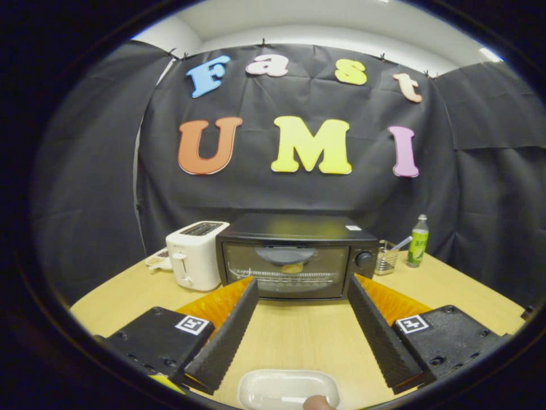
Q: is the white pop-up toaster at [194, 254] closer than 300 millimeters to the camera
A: no
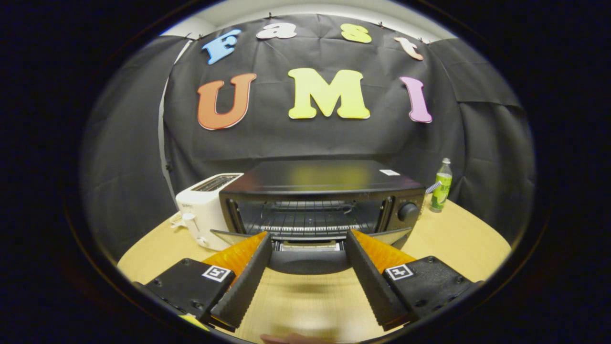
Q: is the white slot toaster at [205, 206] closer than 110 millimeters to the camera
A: no
